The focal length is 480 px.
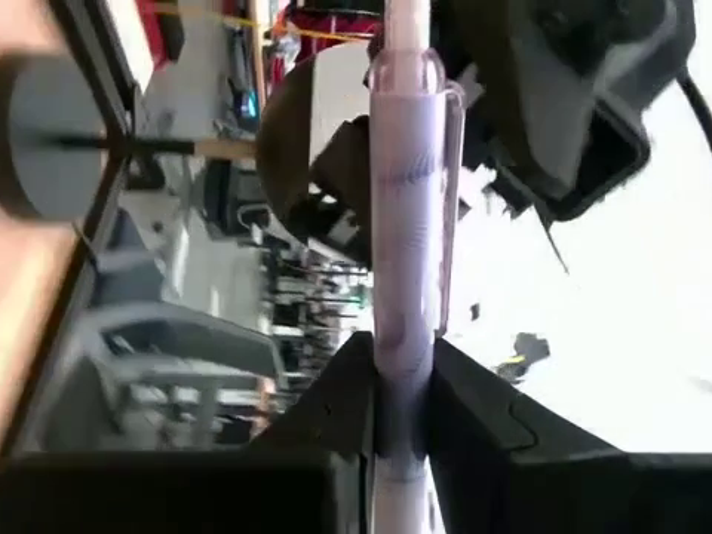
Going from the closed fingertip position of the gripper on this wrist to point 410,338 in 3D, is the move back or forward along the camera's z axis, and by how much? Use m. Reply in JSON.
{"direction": "back", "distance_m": 0.028}

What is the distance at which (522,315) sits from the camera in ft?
11.736

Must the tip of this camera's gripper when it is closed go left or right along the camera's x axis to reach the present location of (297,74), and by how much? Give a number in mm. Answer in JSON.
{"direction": "left", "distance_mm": 56}

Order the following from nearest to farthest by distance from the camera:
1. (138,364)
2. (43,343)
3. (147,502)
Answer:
(147,502)
(43,343)
(138,364)

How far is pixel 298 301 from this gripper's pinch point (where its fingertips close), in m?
6.395

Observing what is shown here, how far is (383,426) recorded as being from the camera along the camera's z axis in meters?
0.087

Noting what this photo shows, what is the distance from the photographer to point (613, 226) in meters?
2.985

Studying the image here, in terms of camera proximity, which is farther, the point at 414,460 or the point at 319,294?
the point at 319,294

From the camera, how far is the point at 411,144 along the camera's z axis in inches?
2.81

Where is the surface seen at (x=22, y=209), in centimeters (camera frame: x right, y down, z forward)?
(-27.6, -4.7, 38.7)

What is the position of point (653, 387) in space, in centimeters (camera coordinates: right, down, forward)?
(166.2, 67.6, 267.8)

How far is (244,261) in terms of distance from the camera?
5393mm

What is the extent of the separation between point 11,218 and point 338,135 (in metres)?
0.360

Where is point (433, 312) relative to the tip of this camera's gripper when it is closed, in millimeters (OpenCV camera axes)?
(5, -11, -26)

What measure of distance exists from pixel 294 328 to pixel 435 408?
20.832 ft

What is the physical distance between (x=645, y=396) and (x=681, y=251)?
2.749ft

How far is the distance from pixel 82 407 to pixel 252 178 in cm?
181.5

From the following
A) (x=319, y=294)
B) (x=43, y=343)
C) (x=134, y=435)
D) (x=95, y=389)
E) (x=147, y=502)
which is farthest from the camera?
(x=319, y=294)

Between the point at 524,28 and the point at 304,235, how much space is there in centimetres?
12.8

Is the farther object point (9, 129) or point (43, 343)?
point (43, 343)

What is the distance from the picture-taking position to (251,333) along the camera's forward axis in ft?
4.701

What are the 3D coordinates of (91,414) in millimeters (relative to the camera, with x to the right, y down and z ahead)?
(-1240, 691, 2190)

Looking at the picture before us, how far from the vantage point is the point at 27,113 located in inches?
14.48

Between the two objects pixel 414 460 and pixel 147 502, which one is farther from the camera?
pixel 414 460

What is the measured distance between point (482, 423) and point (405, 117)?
44mm

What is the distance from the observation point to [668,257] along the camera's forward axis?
8.665ft

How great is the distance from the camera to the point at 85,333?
142.6 centimetres
